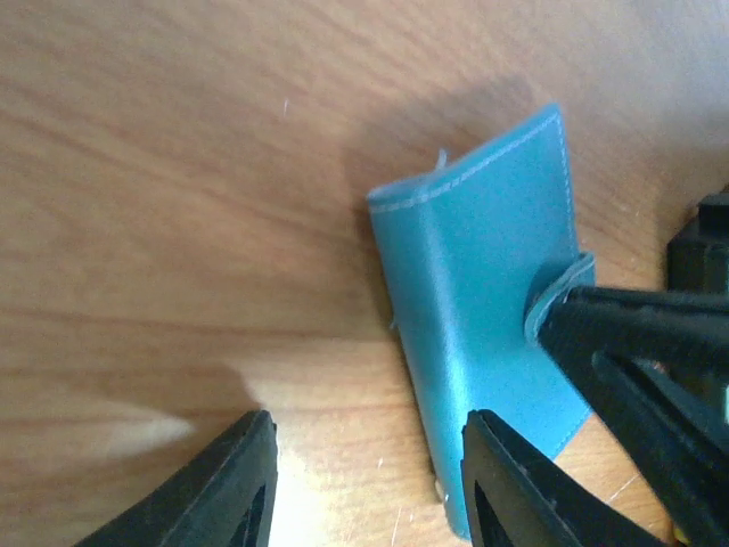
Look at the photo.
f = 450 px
### the depth at the point at (275,441)?
A. 17.9 cm B. 10.2 cm
B

### What's the camera's distance to the point at (321,82)?
A. 19.2 cm B. 4.6 cm C. 9.4 cm
C

### Is the point at (661,494) less than 8.1 cm out from the lens?
A. No B. Yes
A

